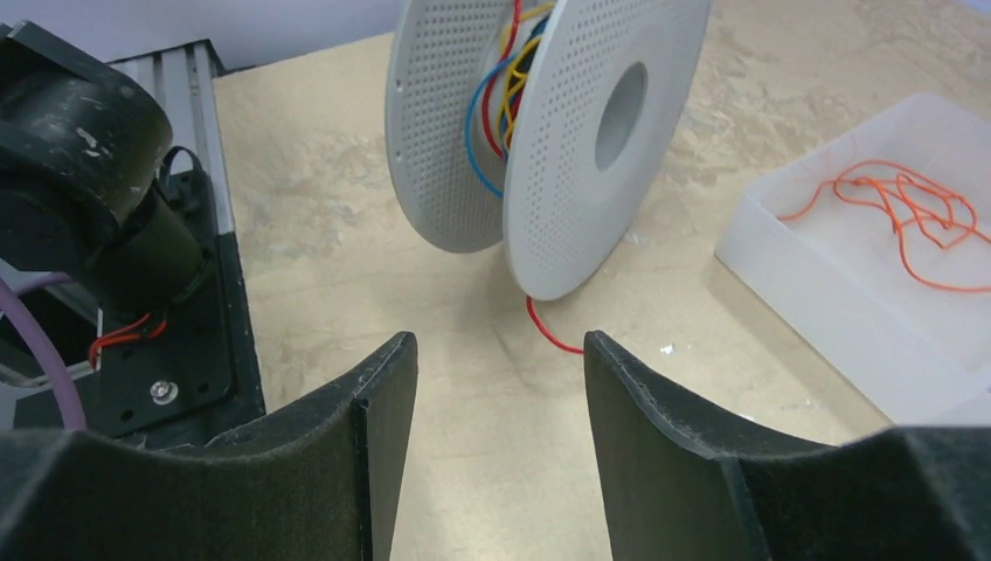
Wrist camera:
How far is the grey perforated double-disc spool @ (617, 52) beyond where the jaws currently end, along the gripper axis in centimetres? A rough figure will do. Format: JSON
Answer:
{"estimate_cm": 11}
